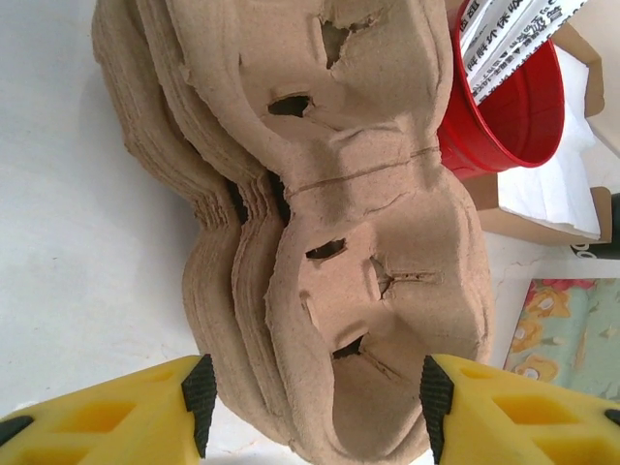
depth from camera for the surface at (152, 338)
Reply in plain English.
The depth is 18.7cm.
Does the surface at (151, 155) fall at a range of less than 30cm from the camera? Write 1 for yes and 0 for no.
1
The surface at (305, 105) and the surface at (275, 246): which one is nearer to the camera? Reply in plain English.
The surface at (275, 246) is closer.
In this picture, how far from the camera is the surface at (401, 311)? Reply in plain English.
About 18.5cm.
